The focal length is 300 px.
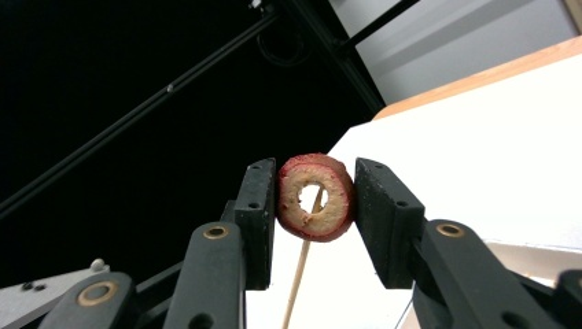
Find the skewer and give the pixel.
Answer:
[299,273]

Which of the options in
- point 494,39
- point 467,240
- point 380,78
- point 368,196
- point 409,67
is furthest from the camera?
point 380,78

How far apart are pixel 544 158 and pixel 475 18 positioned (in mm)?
1383

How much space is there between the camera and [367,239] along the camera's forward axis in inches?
3.60

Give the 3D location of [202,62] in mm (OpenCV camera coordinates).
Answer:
(-361, -426, 1229)

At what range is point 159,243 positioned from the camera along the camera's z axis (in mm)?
1126

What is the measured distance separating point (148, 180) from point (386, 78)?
4.421 ft

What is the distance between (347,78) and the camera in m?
1.456

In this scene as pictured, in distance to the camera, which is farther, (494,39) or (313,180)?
(494,39)

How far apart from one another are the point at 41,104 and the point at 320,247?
3.690ft

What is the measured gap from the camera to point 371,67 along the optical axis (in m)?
1.718

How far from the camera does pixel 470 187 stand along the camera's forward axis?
23.8 cm

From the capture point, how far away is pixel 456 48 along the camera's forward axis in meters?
1.385

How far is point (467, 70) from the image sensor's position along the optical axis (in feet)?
4.620

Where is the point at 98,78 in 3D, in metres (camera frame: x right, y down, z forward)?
(-0.691, -0.312, 1.066)

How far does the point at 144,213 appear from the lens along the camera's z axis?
43.69 inches

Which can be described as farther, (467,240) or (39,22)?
(39,22)

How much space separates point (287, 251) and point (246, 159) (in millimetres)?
990
